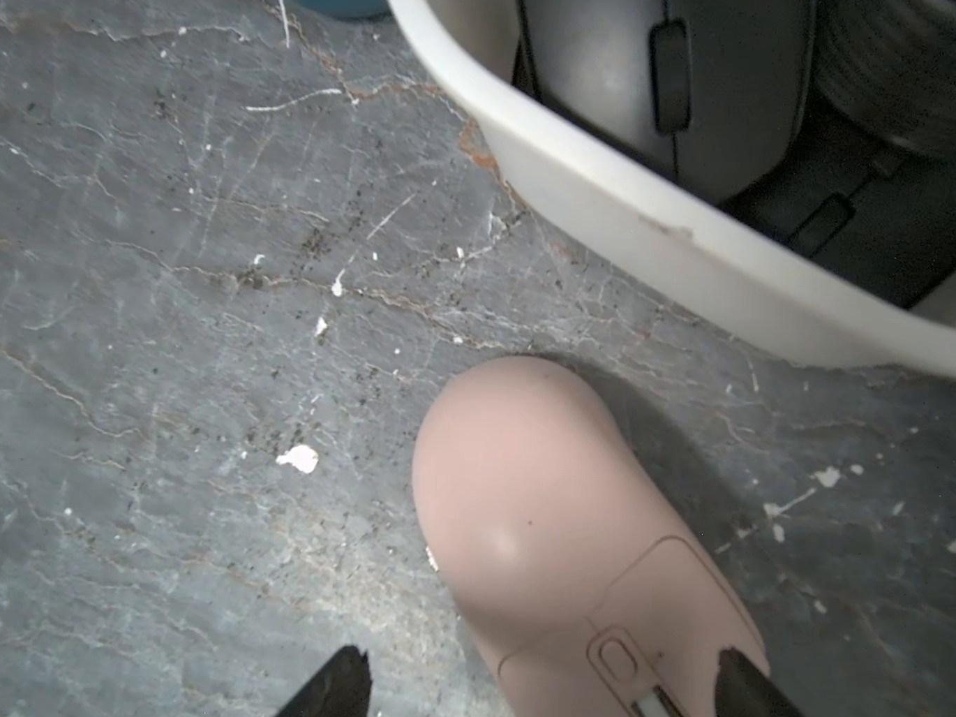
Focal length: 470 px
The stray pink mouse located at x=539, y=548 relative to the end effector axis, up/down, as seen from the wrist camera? 14 mm up
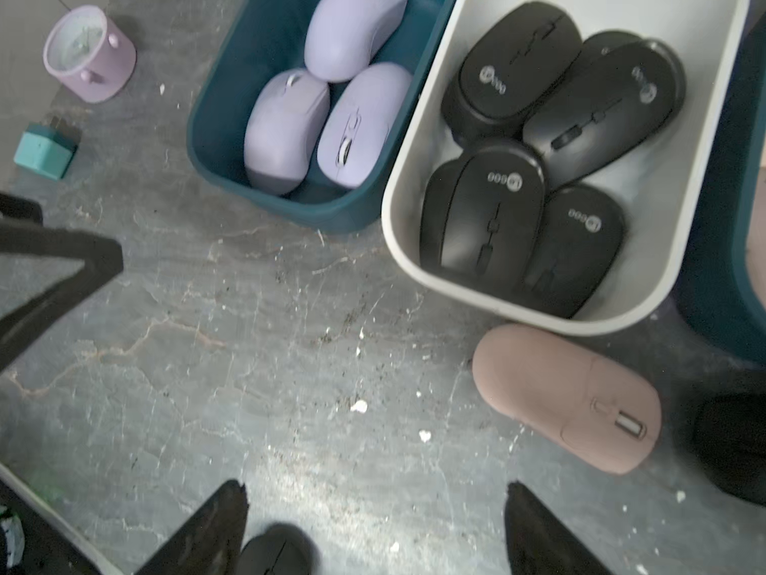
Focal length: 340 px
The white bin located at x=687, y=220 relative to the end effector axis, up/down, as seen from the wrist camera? 46 mm up
